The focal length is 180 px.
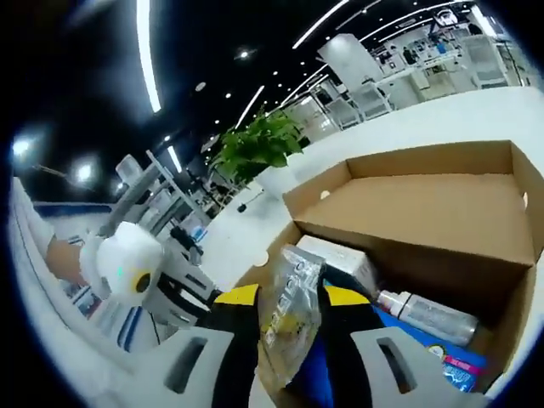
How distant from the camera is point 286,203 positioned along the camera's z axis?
0.881ft

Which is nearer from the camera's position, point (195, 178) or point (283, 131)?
point (283, 131)

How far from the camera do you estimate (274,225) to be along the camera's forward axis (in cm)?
54.4

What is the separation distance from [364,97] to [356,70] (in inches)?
112.27

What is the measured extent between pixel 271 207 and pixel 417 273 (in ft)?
2.017

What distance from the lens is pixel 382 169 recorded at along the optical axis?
0.850 ft

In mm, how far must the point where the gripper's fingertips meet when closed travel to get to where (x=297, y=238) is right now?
139

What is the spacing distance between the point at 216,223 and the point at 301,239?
1184 millimetres

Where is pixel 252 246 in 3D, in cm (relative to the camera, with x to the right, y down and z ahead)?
(-9.9, 12.1, 53.0)

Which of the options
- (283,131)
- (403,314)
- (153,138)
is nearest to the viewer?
(403,314)

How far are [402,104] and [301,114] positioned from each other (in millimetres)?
3694

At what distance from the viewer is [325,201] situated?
283mm

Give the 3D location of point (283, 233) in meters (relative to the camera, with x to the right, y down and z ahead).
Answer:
(-0.003, 0.039, 0.263)

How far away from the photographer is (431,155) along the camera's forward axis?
0.172 metres

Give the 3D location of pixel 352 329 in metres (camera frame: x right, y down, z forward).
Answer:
(0.030, 0.056, 0.063)

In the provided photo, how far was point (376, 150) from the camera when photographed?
46.7cm

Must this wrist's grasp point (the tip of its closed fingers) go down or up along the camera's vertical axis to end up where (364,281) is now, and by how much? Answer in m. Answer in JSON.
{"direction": "down", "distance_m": 0.022}

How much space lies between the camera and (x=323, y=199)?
294mm

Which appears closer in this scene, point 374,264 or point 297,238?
point 374,264

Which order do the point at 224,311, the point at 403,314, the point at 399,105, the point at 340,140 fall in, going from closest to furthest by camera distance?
the point at 224,311 → the point at 403,314 → the point at 340,140 → the point at 399,105

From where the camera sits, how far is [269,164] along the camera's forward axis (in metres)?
0.611

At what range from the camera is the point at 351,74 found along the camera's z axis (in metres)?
3.905

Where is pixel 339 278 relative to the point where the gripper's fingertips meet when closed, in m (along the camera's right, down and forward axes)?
(0.049, 0.024, 0.054)

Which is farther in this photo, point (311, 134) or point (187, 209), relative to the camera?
point (311, 134)

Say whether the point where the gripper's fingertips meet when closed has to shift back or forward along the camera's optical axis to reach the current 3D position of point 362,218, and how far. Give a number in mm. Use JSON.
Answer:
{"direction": "forward", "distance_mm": 49}

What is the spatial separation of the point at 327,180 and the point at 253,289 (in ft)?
0.814

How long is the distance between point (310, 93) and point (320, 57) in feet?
4.433
